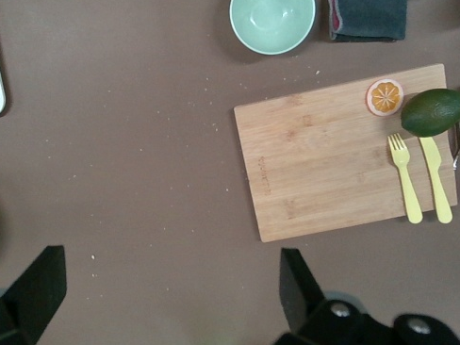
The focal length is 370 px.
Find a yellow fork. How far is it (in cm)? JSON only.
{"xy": [404, 177], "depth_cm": 58.5}
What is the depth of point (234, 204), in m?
0.624
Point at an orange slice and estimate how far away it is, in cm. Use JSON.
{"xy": [386, 96], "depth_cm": 56.2}
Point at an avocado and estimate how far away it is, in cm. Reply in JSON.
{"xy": [433, 111], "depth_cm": 51.0}
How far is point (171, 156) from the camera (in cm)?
61.4
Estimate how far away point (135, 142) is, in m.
0.612
